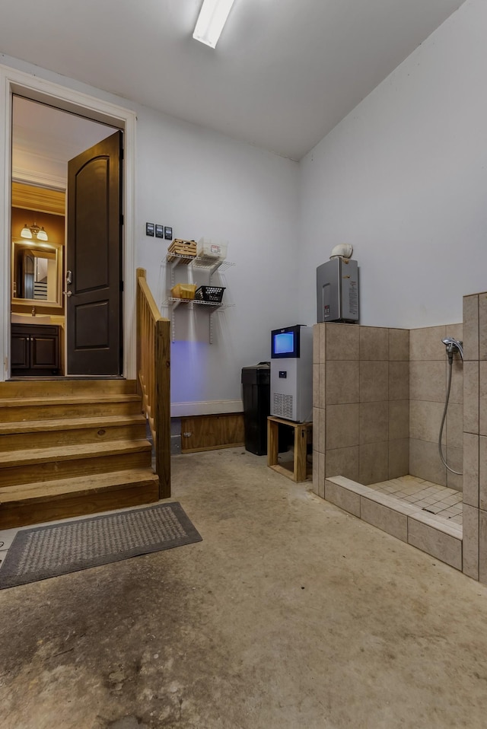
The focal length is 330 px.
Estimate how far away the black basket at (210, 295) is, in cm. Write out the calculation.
Endpoints: (195, 293), (223, 295)
Real size: about 28.0 cm
Size in the image = sqrt((223 - 195)^2 + (295 - 293)^2) = 28 px
Depth = focal length * real size / size in the image = 330 * 28.0 / 28 = 330.0 cm
